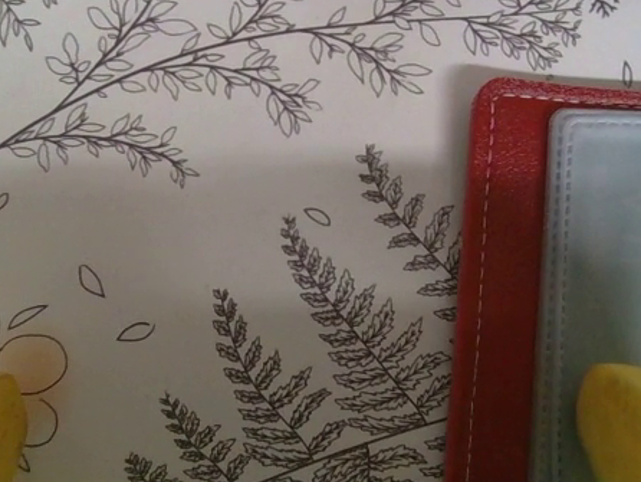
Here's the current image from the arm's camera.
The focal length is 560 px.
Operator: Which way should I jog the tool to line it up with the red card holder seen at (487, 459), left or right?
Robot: right
